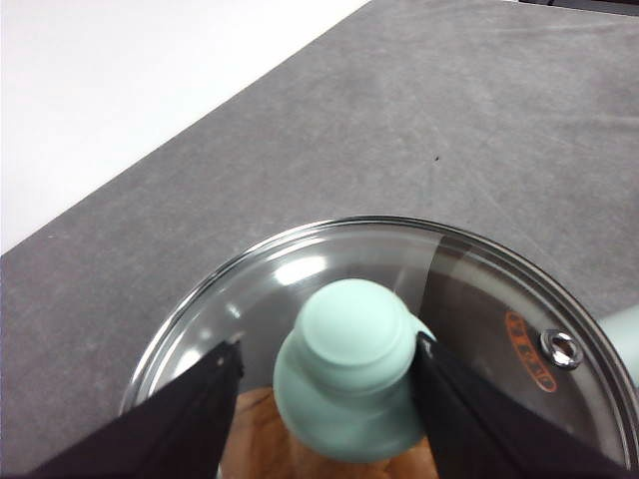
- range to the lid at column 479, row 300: 17.0cm
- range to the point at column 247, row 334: 17.3cm
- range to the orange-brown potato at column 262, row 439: 14.0cm
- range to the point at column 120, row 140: 48.2cm
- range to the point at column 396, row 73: 55.8cm
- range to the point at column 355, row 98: 53.2cm
